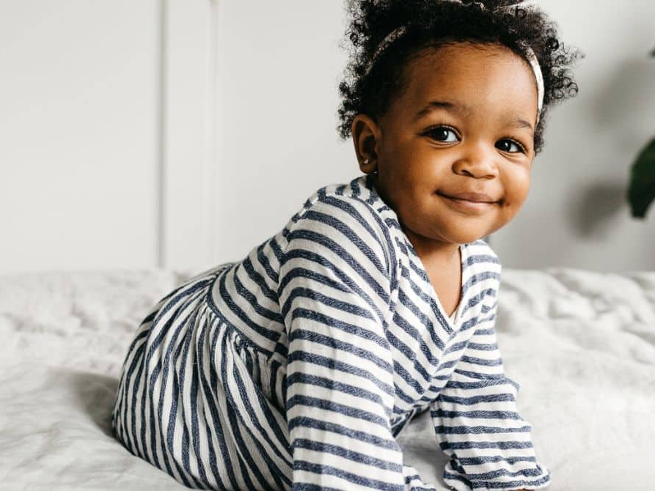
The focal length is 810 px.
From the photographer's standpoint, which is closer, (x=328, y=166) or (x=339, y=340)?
(x=339, y=340)

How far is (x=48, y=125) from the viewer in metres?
2.36

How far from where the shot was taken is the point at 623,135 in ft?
8.97

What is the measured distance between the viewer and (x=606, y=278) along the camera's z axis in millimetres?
1581

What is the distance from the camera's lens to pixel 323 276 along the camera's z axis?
66cm

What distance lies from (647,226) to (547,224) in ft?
1.22

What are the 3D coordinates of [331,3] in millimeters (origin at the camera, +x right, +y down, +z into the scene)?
(12, -766, 2561)

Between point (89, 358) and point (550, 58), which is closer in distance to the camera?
point (550, 58)

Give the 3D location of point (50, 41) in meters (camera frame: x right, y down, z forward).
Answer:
(-0.78, -0.57, 2.34)

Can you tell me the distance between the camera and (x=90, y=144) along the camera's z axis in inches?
94.9

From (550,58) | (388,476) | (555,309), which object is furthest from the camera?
(555,309)

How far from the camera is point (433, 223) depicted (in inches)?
27.4

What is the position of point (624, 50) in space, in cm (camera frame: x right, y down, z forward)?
(102, -67, 271)

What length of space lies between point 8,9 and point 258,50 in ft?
2.33

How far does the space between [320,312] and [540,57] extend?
12.4 inches

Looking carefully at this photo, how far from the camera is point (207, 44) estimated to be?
250 centimetres

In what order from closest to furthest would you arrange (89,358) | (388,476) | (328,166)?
(388,476) → (89,358) → (328,166)

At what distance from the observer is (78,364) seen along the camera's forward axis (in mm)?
1099

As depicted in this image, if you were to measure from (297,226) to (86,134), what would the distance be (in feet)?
6.04

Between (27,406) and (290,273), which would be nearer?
(290,273)

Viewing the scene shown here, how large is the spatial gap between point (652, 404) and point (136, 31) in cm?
193

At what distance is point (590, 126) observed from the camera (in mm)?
2724

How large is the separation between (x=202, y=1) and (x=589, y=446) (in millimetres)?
2011
